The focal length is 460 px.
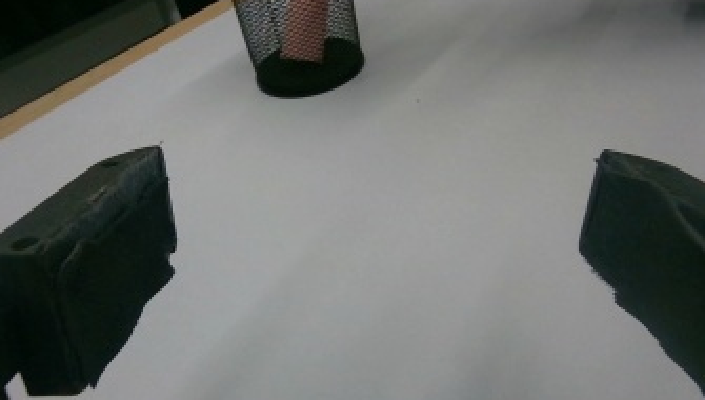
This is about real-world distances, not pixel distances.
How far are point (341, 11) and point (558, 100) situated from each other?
0.145m

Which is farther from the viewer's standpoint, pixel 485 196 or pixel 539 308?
pixel 485 196

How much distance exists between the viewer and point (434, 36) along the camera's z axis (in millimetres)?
351

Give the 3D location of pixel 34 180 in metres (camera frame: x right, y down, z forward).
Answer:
(-0.209, -0.013, 0.293)

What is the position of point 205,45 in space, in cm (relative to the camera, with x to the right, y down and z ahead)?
(-13.9, -14.6, 42.1)

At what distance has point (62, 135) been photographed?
334 mm

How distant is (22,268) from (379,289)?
0.137m

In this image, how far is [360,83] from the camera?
0.315m

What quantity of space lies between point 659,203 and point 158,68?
0.413 meters

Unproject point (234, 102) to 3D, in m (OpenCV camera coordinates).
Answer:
(-0.085, -0.071, 0.326)

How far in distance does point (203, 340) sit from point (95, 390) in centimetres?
4.2

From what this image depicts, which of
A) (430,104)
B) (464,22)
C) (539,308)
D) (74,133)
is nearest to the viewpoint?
(539,308)

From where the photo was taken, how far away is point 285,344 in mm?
172

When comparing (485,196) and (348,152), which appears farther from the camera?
(348,152)

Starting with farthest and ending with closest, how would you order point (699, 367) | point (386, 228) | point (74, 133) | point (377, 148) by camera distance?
point (74, 133), point (377, 148), point (386, 228), point (699, 367)

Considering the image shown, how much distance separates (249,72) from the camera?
0.360 meters

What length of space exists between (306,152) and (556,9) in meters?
0.240

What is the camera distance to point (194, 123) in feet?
1.028

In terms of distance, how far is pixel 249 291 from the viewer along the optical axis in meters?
0.194

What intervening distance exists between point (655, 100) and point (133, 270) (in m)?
0.272

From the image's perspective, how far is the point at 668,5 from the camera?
32.9 cm

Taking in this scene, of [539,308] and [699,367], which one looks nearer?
[699,367]

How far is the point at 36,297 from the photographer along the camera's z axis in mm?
64
